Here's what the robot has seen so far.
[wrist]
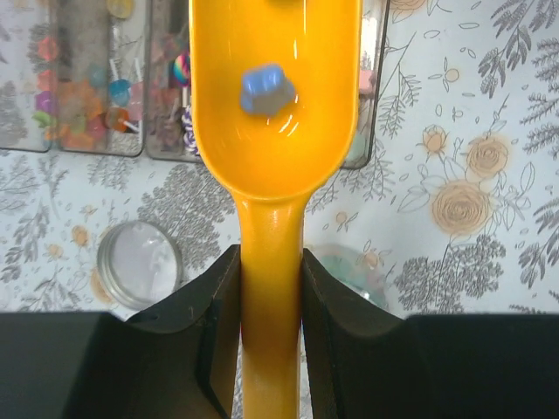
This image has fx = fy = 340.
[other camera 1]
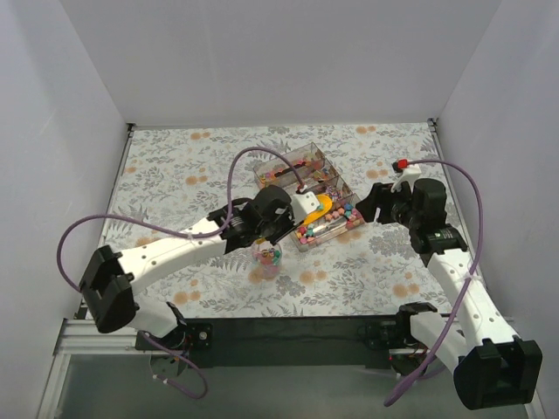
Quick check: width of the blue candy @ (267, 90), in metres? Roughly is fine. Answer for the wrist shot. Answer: 0.02
